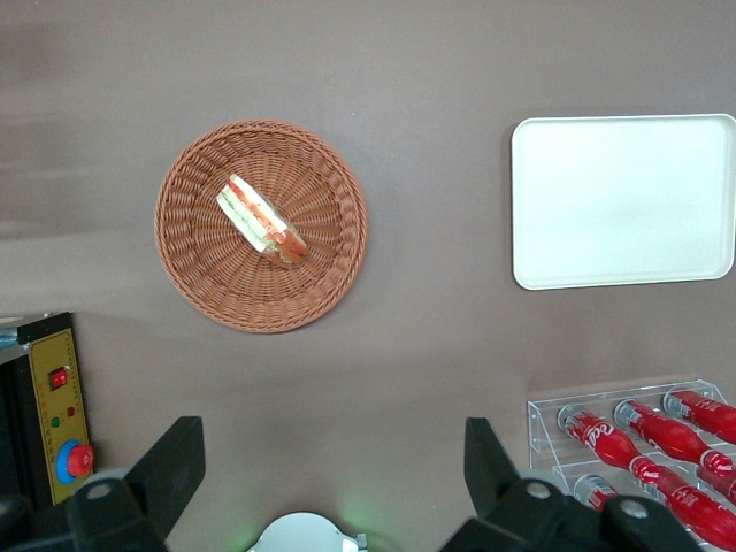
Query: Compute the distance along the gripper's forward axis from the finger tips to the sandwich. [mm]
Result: 423
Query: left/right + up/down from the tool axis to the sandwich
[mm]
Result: 125 to the left, 65 up
